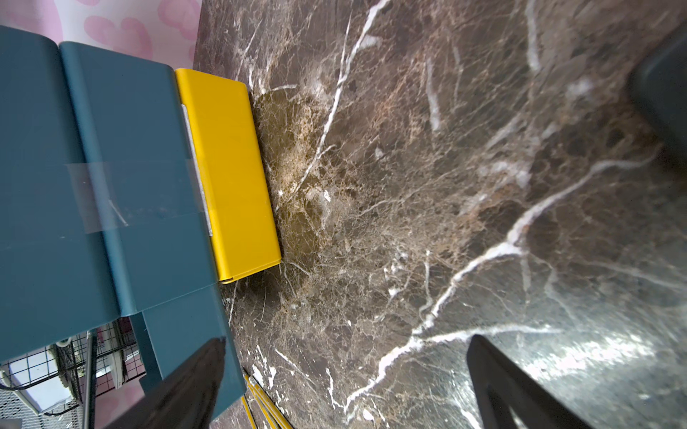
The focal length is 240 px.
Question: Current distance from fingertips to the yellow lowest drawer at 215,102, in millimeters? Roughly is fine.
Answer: roughly 267 millimeters

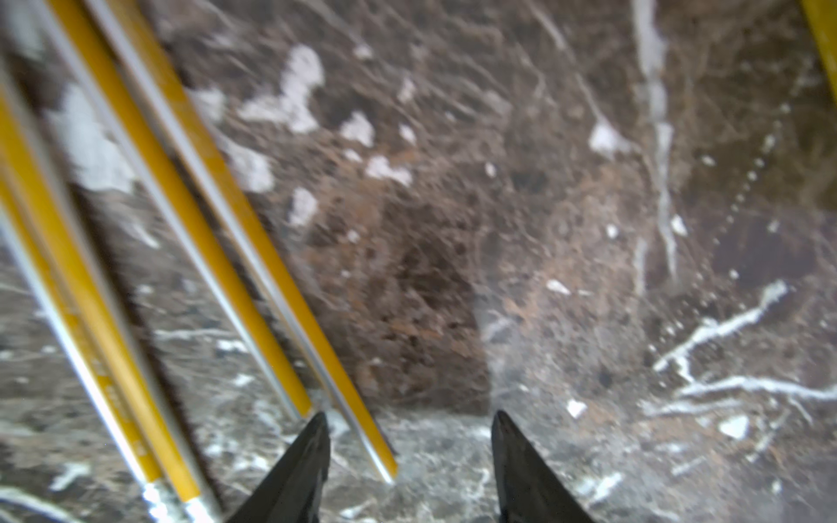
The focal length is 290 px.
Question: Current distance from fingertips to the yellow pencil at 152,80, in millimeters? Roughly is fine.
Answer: roughly 106 millimeters

